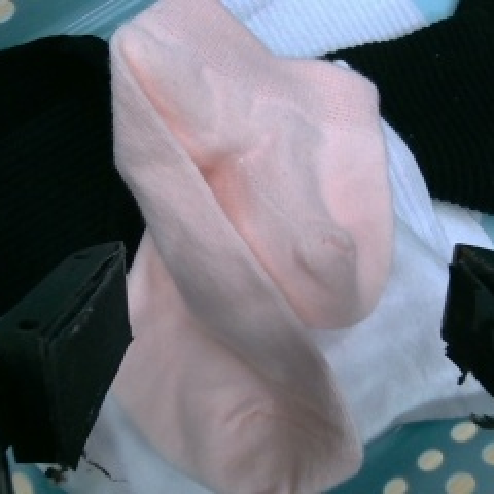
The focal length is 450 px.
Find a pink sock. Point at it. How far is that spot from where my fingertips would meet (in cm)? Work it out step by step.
Where the fingertips would meet: at (285, 276), depth ≈ 11.4 cm
Pink sock: at (252, 159), depth ≈ 11.5 cm
Ahead = object depth − fingertip depth = 11.5 − 11.4 = 0.1 cm
Right of the fingertips ≈ -0.8 cm
Down from the fingertips ≈ -3.0 cm
Straight-line distance = √(ahead² + right² + down²) = √(0.1² + (-0.8)² + (-3.0)²) = 3.1 cm
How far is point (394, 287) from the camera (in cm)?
13.4
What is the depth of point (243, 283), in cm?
11.5
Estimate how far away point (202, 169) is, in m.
0.113
